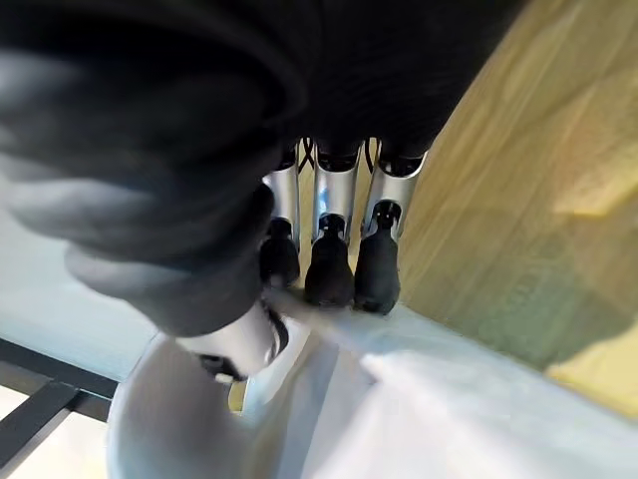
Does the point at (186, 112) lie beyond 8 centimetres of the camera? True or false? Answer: false
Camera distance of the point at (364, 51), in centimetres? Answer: about 4.8 centimetres
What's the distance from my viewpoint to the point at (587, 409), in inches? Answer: about 2.8 inches
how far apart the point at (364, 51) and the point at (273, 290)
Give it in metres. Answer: about 0.074 metres
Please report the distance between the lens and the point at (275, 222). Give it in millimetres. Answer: about 123 millimetres
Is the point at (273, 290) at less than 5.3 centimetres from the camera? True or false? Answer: false
